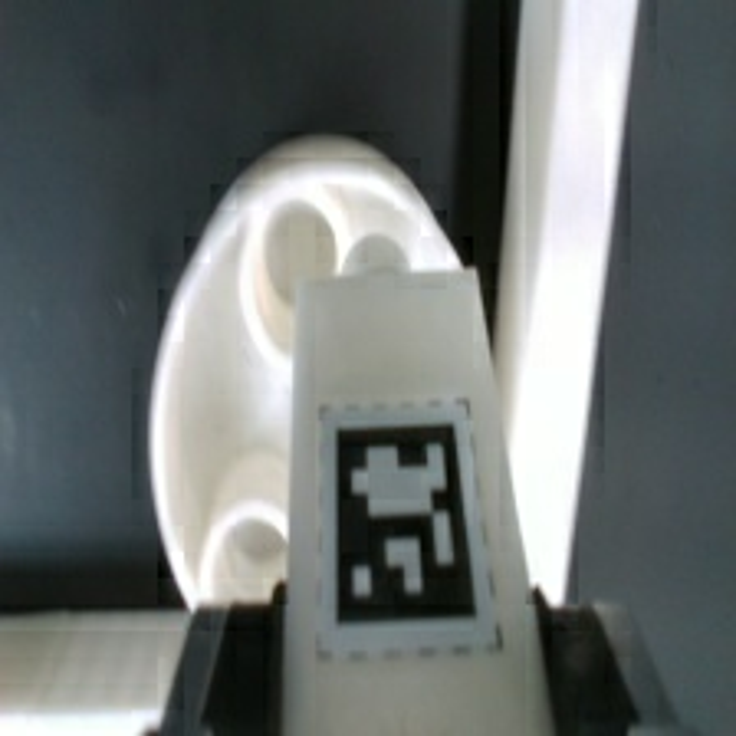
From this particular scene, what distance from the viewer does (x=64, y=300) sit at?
0.551 ft

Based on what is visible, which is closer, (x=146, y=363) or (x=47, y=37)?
(x=47, y=37)

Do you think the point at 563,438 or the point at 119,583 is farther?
the point at 119,583

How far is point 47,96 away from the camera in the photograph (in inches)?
6.12

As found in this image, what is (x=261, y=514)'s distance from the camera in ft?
0.527

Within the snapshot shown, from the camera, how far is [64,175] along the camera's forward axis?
0.526 ft

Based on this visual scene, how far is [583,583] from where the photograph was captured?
8.19 inches

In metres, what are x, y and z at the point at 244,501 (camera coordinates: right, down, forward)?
(-0.039, 0.024, 0.159)

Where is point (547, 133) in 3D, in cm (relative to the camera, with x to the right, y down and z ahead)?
(4.8, -3.5, 14.3)

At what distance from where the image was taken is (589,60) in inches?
5.42

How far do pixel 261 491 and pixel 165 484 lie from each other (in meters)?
0.028

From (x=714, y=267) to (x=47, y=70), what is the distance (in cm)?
22.4

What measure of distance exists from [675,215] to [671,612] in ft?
0.313

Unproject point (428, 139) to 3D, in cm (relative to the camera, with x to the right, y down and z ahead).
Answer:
(1.8, -4.1, 16.8)

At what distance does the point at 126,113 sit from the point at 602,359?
6.59 inches

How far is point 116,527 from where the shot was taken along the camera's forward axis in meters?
0.185

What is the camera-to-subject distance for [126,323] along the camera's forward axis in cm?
17.1

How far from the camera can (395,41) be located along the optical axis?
162 millimetres

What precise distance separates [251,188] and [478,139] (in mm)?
73

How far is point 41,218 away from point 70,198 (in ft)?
0.033
